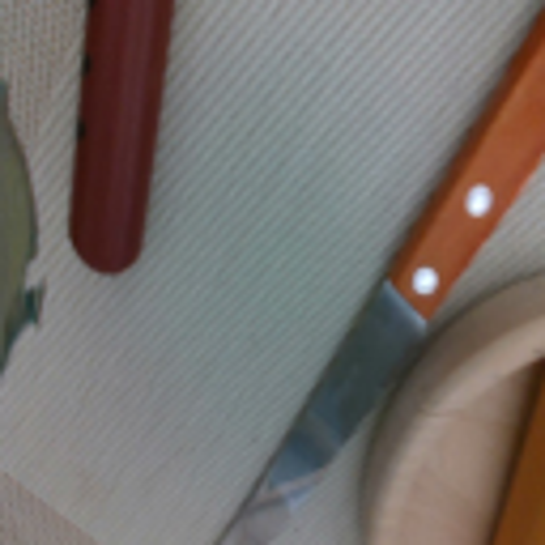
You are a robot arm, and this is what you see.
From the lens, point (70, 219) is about 0.140 meters away.
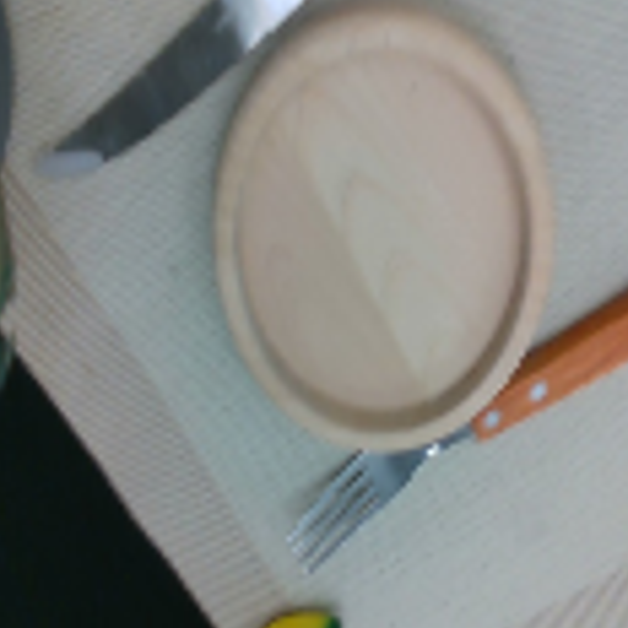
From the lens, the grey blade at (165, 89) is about 0.240 meters away.
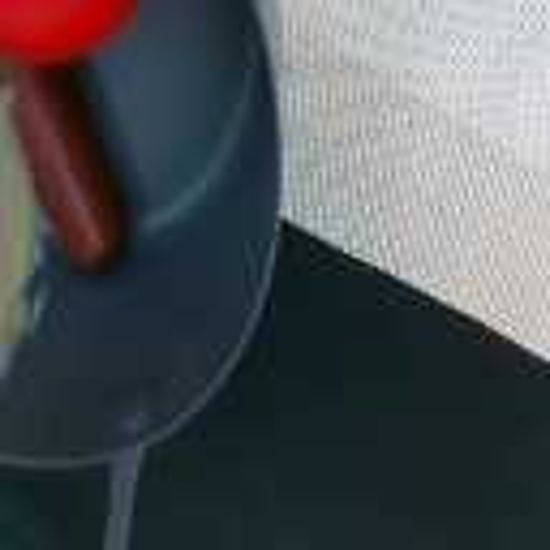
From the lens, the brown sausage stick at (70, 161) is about 0.154 meters away.
